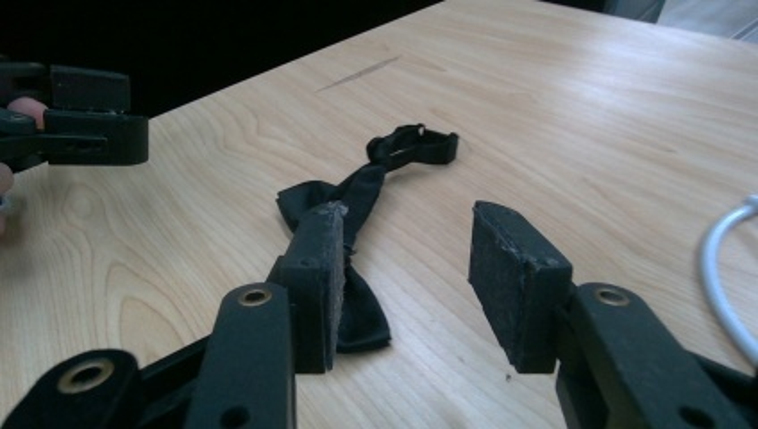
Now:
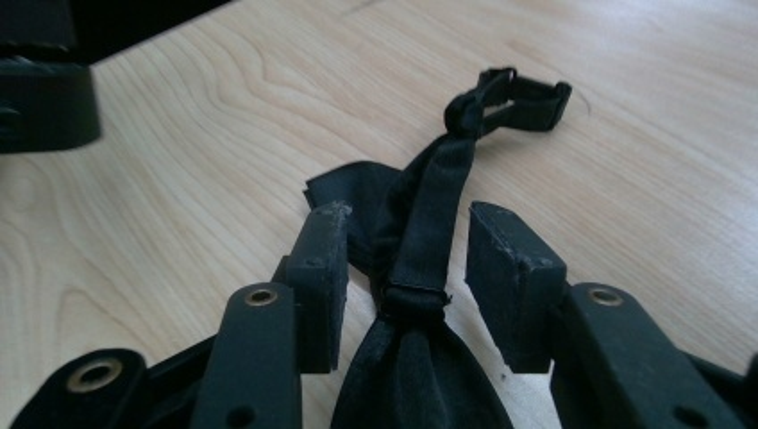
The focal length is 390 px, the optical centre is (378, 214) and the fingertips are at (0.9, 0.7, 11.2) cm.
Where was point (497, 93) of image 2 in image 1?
[409, 140]
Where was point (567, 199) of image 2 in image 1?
[451, 206]
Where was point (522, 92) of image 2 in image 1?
[428, 139]
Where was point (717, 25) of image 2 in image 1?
[572, 99]
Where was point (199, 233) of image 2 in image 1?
[204, 229]
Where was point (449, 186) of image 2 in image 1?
[366, 194]
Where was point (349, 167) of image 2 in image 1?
[304, 184]
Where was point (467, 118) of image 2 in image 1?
[379, 152]
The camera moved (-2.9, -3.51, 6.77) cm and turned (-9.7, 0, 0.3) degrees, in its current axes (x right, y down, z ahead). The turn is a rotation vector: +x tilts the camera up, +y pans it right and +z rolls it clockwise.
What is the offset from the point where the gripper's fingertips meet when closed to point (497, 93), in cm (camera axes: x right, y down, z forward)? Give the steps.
Match in image 1: (409, 140)
Lens distortion: small
Corrected for the turn = (409, 140) rotated by (9.7, 0, -0.3) degrees = (410, 68)
Disparity in x = 410 - 497 = -87 px
Pixels from centre = 410 - 378 = 32 px
Depth = (focal length * move right - pixels from centre * move ahead) / disparity = (390 * (-2.9) - 32 * 6.77) / (-87) = (-1131 - 216.64) / (-87) = -1347.64 / (-87) = 15.5 cm
Right of the camera = (x - centre x) * depth / focal length = (497 - 378) * 15.5 / 390 = 4.7 cm
Down from the camera = (y - centre y) * depth / focal length = (93 - 214) * 15.5 / 390 = -4.8 cm
Offset = (right, down, depth) - fingertips = (4.7, -4.8, 15.5) - (0.9, 0.7, 11.2) = (3.8, -5.5, 4.3) cm
Would closing now pinch that exact spot? no
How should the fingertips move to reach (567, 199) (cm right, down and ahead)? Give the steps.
Match in image 1: (451, 206)
Lens distortion: small
Corrected for the turn = (451, 206) rotated by (9.7, 0, -0.3) degrees = (452, 139)
Disparity in x = 452 - 567 = -115 px
Pixels from centre = 452 - 378 = 74 px
Depth = (focal length * move right - pixels from centre * move ahead) / disparity = (390 * (-2.9) - 74 * 6.77) / (-115) = (-1131 - 500.98) / (-115) = -1631.98 / (-115) = 14.2 cm
Right of the camera = (x - centre x) * depth / focal length = (567 - 378) * 14.2 / 390 = 6.9 cm
Down from the camera = (y - centre y) * depth / focal length = (199 - 214) * 14.2 / 390 = -0.5 cm
Offset = (right, down, depth) - fingertips = (6.9, -0.5, 14.2) - (0.9, 0.7, 11.2) = (6.0, -1.2, 3.0) cm
Would closing now pinch that exact spot? no
